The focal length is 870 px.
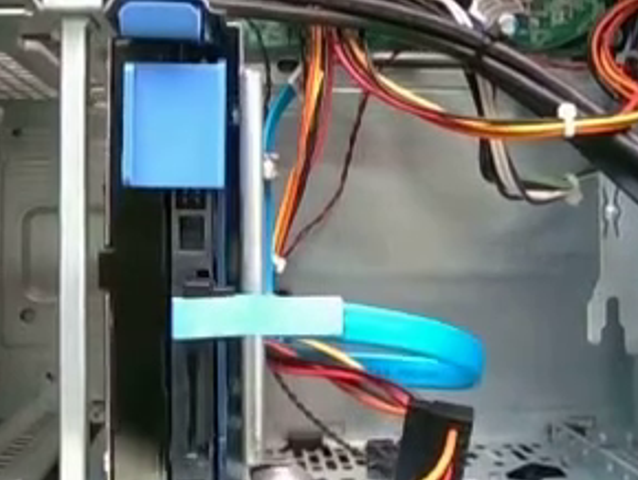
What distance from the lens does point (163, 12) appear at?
0.177 metres

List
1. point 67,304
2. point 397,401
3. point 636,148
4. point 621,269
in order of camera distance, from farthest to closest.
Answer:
1. point 621,269
2. point 636,148
3. point 397,401
4. point 67,304

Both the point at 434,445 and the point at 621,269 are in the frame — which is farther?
the point at 621,269

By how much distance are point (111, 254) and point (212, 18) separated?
5.5 cm

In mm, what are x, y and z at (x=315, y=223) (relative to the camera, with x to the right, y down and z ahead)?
(-1, -7, 341)

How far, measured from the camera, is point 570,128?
0.246 metres

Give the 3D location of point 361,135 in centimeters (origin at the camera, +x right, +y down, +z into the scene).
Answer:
(1.7, -4.2, 34.5)

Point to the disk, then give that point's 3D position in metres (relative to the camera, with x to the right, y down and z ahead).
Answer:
(190, 399), at (-0.028, 0.034, 0.189)

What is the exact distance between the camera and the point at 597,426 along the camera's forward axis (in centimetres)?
35.2

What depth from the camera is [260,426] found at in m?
0.200

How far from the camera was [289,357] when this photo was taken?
23.4 centimetres

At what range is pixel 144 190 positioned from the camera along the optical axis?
0.608 ft

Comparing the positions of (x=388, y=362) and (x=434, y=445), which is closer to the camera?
(x=434, y=445)

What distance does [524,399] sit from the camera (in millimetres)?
350

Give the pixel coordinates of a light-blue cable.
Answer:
(353,331)

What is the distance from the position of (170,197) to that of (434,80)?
18.2 centimetres

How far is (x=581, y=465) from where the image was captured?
12.05 inches

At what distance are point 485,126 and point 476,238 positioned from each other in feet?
0.341

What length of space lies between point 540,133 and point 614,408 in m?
0.154
